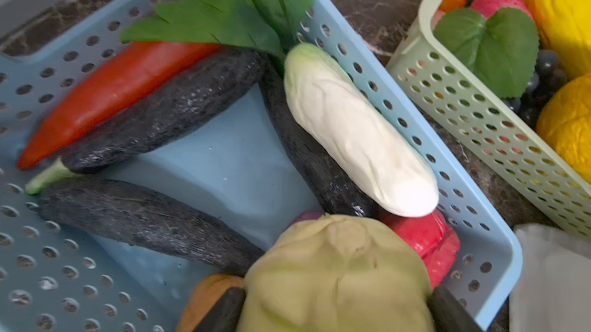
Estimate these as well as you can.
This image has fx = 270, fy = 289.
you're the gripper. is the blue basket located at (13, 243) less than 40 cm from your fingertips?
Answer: yep
